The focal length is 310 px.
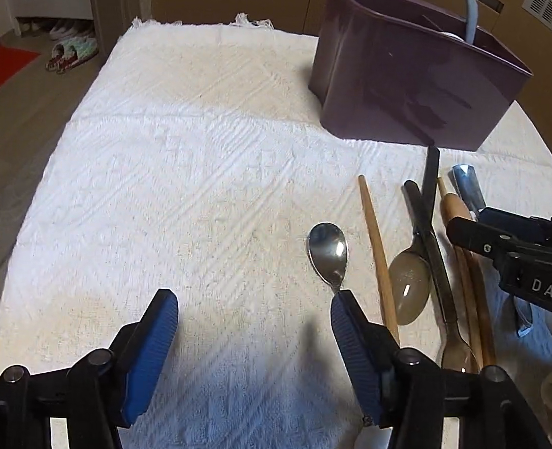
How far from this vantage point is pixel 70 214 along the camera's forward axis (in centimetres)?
16.5

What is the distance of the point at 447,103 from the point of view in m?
0.21

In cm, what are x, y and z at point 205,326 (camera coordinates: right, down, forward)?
(-3.5, 5.1, 14.9)

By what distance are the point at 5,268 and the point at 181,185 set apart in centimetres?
76.4

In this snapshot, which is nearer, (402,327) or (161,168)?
(402,327)

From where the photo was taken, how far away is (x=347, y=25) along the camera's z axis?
0.550ft

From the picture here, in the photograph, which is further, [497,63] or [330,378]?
[497,63]

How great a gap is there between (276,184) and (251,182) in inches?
0.63

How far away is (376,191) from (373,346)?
0.15 m

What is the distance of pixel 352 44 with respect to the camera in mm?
172

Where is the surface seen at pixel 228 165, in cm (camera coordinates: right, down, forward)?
(-3.1, -3.9, 20.4)

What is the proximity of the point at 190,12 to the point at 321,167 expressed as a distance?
33.85 inches

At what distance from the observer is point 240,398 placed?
133mm

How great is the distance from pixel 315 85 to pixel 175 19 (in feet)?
2.71

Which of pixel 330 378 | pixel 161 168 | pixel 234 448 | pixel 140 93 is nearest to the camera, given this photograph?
pixel 234 448

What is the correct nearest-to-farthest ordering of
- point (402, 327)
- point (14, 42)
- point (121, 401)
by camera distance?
point (121, 401)
point (402, 327)
point (14, 42)

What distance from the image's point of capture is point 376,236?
19.2 cm

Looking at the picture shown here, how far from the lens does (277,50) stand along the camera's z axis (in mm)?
294

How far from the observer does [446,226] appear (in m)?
0.21

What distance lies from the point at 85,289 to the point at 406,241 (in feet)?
0.65

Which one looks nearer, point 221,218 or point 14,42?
point 221,218

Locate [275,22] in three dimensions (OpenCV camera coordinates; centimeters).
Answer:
(0.7, -54.5, 72.0)

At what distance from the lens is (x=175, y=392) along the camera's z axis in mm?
129
